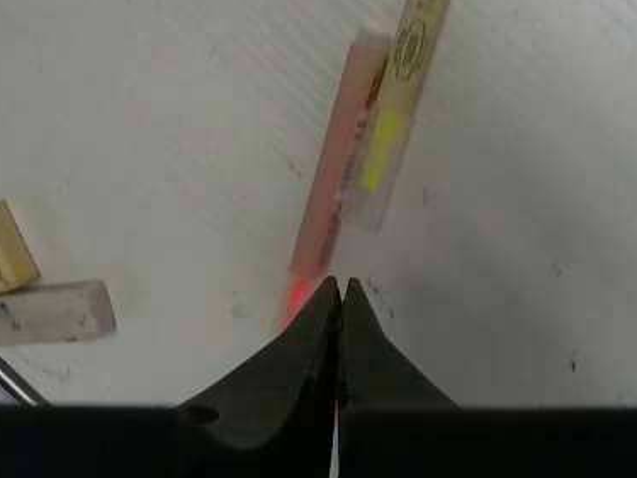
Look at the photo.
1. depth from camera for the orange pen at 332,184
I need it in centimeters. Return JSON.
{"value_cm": 20.8}
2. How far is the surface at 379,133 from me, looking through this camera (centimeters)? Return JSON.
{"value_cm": 19.8}
